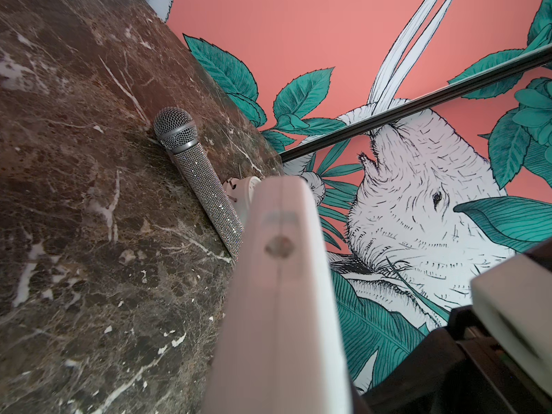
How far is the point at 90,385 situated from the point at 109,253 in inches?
3.67

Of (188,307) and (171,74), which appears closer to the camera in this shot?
(188,307)

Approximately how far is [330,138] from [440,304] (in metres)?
0.628

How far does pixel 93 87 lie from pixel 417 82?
848 mm

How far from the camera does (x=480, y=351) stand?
4.72 inches

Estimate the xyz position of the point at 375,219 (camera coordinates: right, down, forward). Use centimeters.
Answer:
(34.7, 3.8, 78.9)

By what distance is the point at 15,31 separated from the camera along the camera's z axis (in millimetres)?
196

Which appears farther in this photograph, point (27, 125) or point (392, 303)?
point (392, 303)

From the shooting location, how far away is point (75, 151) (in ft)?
0.704

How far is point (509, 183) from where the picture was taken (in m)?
0.655

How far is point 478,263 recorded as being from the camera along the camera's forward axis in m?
0.652

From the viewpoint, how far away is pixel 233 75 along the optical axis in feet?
1.881

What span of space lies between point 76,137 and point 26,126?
0.110 ft

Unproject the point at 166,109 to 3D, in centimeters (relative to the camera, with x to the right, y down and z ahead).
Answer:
(-13.3, -11.3, 29.0)

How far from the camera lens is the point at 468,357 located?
120 mm

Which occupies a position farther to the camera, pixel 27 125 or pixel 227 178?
pixel 227 178

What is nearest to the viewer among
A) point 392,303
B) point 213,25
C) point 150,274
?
point 150,274

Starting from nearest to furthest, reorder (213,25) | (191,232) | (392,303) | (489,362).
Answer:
(489,362) < (191,232) < (213,25) < (392,303)

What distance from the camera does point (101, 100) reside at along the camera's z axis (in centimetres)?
25.0

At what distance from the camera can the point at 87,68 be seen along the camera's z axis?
246 millimetres

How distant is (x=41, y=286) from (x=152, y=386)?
12.5 centimetres

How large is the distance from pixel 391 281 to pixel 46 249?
79.6 cm

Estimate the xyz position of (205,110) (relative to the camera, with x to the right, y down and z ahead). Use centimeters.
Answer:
(-13.3, -17.5, 45.0)
